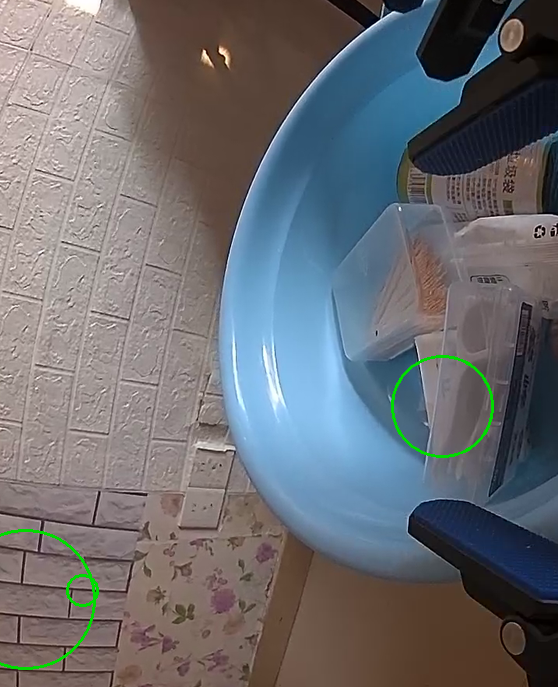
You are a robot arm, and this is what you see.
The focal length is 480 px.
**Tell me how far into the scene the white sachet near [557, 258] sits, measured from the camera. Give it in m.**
0.16 m

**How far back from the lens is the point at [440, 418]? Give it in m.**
0.17 m

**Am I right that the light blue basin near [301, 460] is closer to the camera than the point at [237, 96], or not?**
yes

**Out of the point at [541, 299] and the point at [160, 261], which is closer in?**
the point at [541, 299]

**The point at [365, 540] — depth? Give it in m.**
0.16 m

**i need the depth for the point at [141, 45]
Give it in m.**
0.71 m

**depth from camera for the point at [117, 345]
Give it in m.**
0.77 m

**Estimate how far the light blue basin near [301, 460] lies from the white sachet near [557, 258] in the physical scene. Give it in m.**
0.14 m

